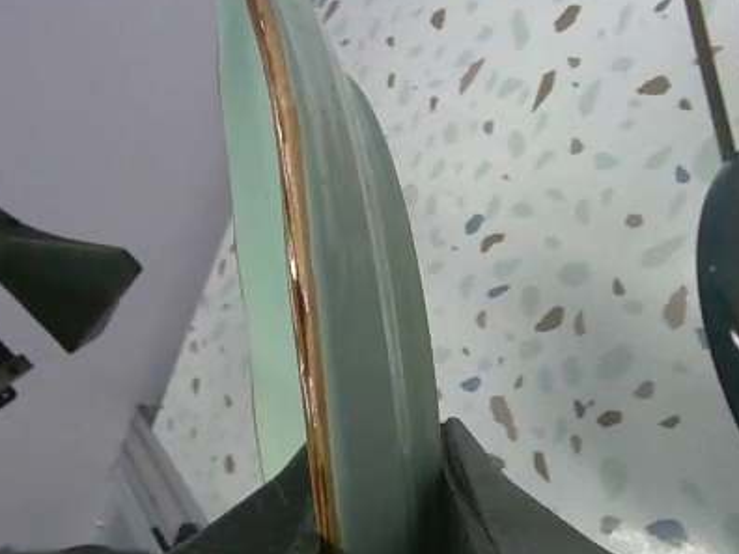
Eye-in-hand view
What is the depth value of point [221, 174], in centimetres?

76.7

